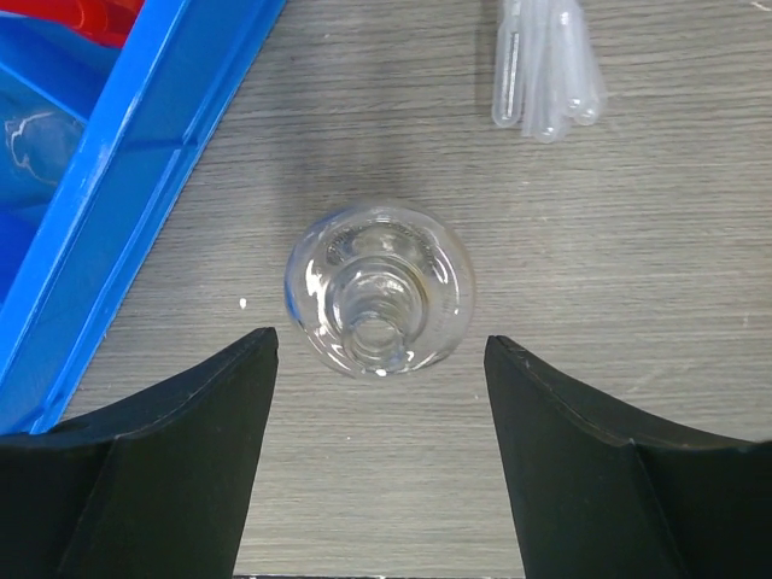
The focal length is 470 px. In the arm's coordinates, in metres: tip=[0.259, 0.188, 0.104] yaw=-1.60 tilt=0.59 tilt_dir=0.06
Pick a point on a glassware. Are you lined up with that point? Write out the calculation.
Glassware: at (379, 278)
Spot straight below the gripper: (383, 324)
Offset right in the image ≈ -0.002 m
Offset up in the image ≈ 0.014 m
Image right, in the arm's axes = (cos(yaw), sin(yaw)) = (cos(-1.60), sin(-1.60)) = (-0.029, -1.000)
Image up, in the arm's axes = (-sin(yaw), cos(yaw)) = (1.000, -0.029)
Move = offset right * image right + offset up * image up = -0.002 * (-0.029, -1.000) + 0.014 * (1.000, -0.029) = (0.014, 0.002) m
New position = tip + move = (0.259, 0.188) + (0.014, 0.002) = (0.273, 0.190) m
Length of the move = sqrt(0.014^2 + 0.002^2) = 0.014 m
Lined up (within 0.02 m)? 0.014 < 0.02, so yes
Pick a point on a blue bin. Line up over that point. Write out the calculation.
Blue bin: at (63, 310)
Spot straight below the gripper: (383, 324)
Offset right in the image ≈ -0.125 m
Offset up in the image ≈ 0.000 m
Image right, in the arm's axes = (cos(yaw), sin(yaw)) = (cos(-1.60), sin(-1.60)) = (-0.029, -1.000)
Image up, in the arm's axes = (-sin(yaw), cos(yaw)) = (1.000, -0.029)
Move = offset right * image right + offset up * image up = -0.125 * (-0.029, -1.000) + 0.000 * (1.000, -0.029) = (0.004, 0.125) m
New position = tip + move = (0.259, 0.188) + (0.004, 0.125) = (0.263, 0.313) m
Length of the move = sqrt(0.004^2 + 0.125^2) = 0.125 m
Lined up before moving (within 0.02 m)? 0.125 >= 0.02, so no
